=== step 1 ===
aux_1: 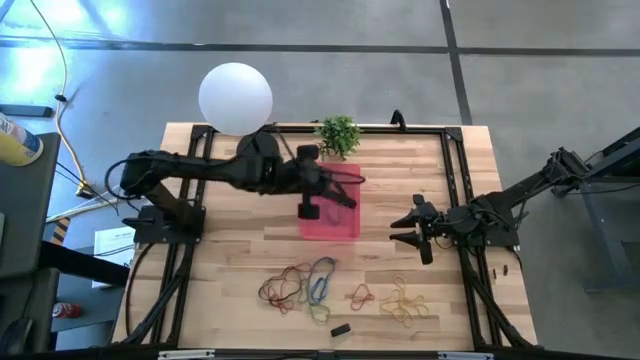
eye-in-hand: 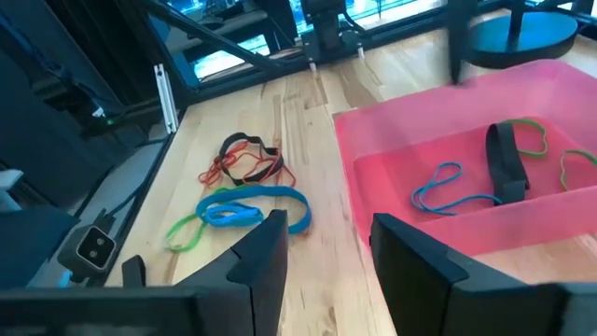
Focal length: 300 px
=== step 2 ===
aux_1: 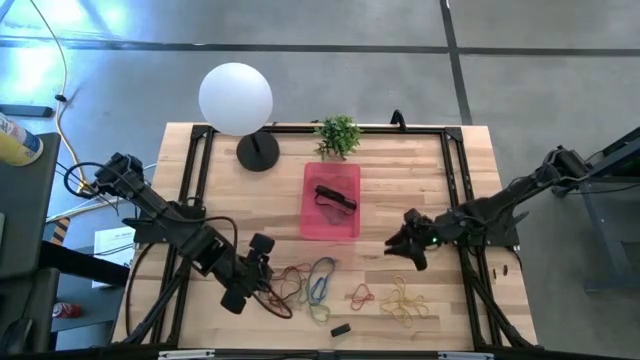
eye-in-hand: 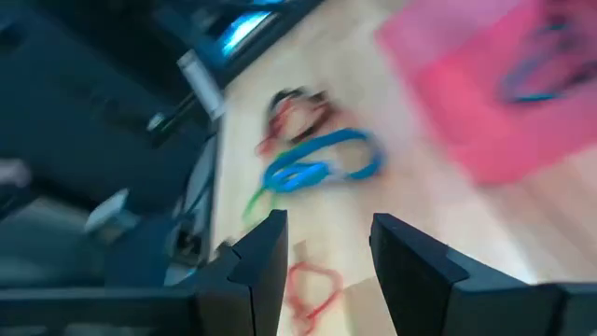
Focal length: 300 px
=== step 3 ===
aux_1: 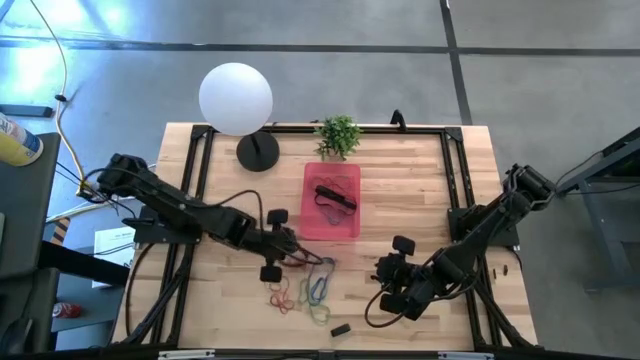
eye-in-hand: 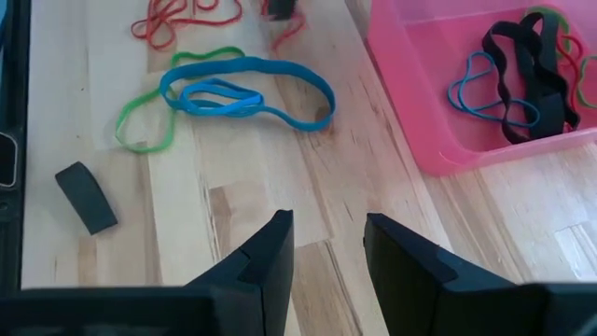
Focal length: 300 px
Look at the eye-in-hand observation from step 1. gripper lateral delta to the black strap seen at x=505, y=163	Right by 19.1 centimetres.
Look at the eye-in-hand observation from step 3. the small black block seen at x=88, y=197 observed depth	22.0 centimetres.
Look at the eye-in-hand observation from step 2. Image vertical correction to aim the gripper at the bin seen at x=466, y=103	Up.
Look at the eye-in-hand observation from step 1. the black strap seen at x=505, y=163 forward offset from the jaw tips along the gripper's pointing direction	18.8 centimetres.
